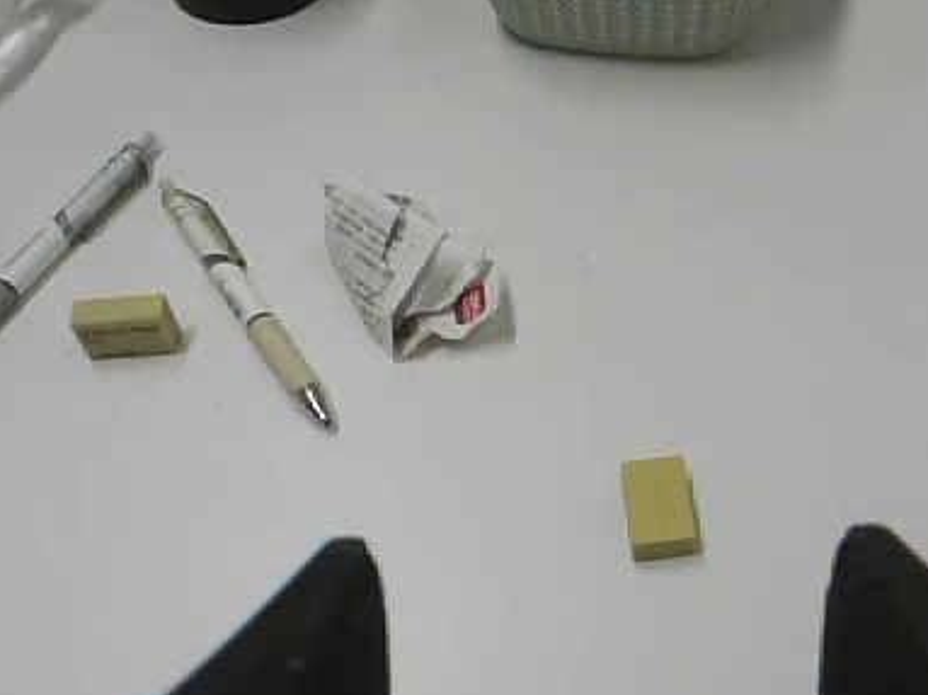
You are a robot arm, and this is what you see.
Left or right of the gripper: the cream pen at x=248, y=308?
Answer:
left
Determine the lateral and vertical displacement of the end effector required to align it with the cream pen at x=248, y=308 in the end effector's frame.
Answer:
left by 12.7 cm, down by 8.5 cm
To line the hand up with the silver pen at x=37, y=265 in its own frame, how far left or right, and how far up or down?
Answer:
left by 21.1 cm, down by 7.7 cm
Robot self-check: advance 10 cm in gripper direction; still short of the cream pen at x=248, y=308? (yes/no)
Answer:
yes
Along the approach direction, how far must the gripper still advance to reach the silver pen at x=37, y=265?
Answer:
approximately 33.8 cm
